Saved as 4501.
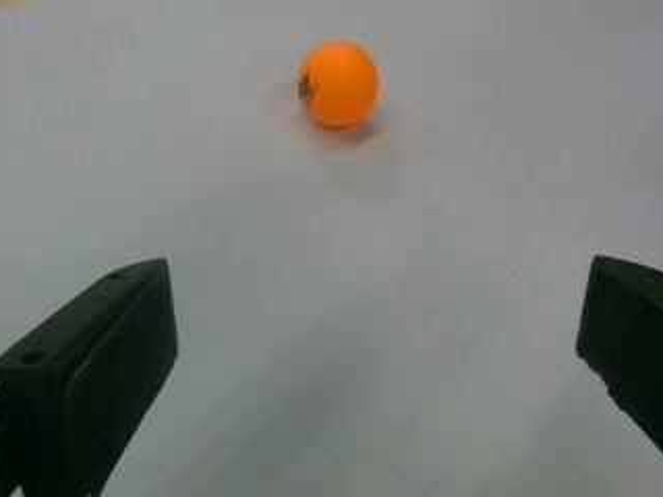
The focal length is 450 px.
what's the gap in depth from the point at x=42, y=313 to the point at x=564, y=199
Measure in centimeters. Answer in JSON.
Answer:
{"estimate_cm": 6.1}
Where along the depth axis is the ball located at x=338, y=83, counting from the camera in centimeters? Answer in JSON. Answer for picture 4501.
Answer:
{"estimate_cm": 20.6}
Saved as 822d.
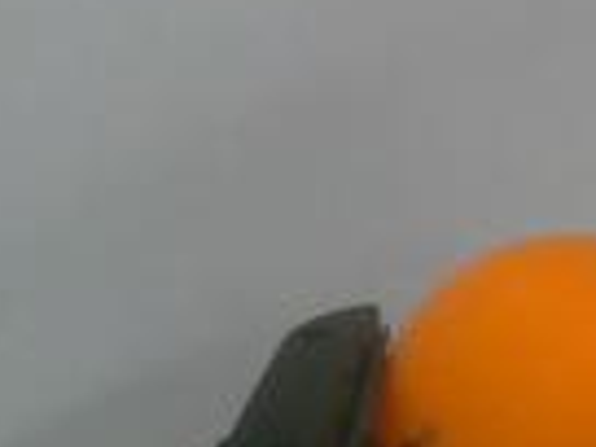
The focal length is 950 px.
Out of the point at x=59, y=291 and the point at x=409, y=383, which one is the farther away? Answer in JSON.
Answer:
{"estimate": "point at x=59, y=291"}
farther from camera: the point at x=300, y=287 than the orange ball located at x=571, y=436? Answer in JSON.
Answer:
{"estimate": true}
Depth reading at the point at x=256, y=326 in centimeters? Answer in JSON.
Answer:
{"estimate_cm": 16.8}
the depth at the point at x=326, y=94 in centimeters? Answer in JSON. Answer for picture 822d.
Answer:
{"estimate_cm": 20.2}
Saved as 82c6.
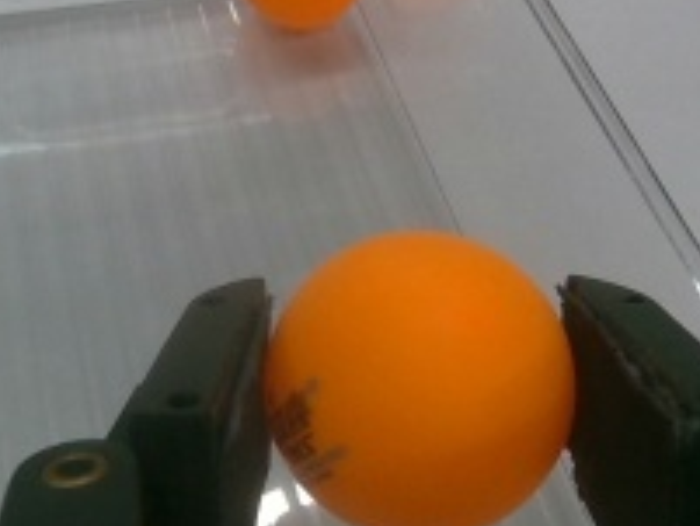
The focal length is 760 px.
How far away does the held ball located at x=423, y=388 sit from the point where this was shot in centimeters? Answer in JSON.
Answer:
{"estimate_cm": 7.9}
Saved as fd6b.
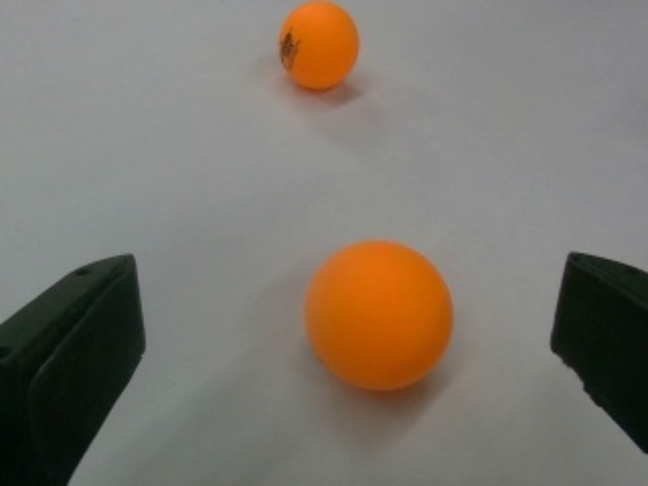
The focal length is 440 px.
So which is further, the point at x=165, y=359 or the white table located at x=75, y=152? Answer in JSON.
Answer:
{"estimate": "white table located at x=75, y=152"}
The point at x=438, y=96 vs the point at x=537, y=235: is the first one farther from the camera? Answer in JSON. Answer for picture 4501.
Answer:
{"estimate": true}
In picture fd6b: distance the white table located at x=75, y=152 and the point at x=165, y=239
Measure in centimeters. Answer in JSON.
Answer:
{"estimate_cm": 6.6}
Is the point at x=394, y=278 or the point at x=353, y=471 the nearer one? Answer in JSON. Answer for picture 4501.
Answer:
{"estimate": "point at x=353, y=471"}
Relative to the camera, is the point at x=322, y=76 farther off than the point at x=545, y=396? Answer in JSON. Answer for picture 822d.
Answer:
{"estimate": true}
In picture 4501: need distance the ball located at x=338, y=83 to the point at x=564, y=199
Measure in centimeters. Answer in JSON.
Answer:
{"estimate_cm": 12.3}
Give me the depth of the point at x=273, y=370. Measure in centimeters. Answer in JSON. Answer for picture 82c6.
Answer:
{"estimate_cm": 9.1}
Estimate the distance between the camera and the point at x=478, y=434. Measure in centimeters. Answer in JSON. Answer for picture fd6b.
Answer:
{"estimate_cm": 12.6}
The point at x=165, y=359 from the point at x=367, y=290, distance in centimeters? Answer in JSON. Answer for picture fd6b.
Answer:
{"estimate_cm": 6.6}
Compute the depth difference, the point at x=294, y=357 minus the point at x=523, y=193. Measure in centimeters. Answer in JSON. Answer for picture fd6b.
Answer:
{"estimate_cm": -6.0}
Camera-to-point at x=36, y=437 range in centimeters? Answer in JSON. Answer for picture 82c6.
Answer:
{"estimate_cm": 17.1}
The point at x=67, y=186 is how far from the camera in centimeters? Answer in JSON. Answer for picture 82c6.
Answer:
{"estimate_cm": 20.6}
